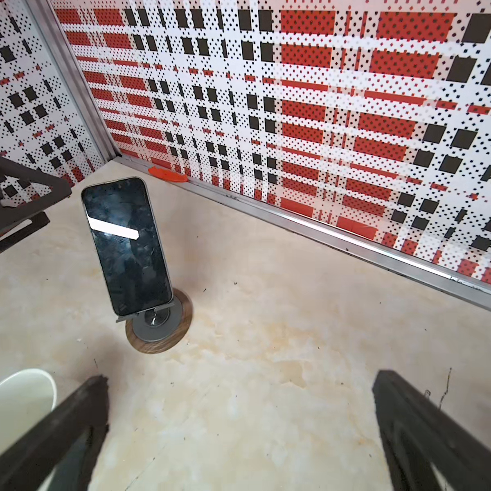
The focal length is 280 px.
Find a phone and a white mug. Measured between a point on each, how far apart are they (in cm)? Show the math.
Phone: at (117, 205), depth: about 31.6 cm
White mug: at (21, 399), depth: about 28.7 cm
Difference across the image: about 21.2 cm
Depth difference = 31.6 - 28.7 = 2.9 cm
Straight-line distance = sqrt(difference across the image^2 + depth difference^2) = sqrt(21.2^2 + 2.9^2) = 21.4 cm
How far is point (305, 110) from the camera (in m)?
0.402
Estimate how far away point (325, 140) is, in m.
0.417
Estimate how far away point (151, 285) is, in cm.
33.3
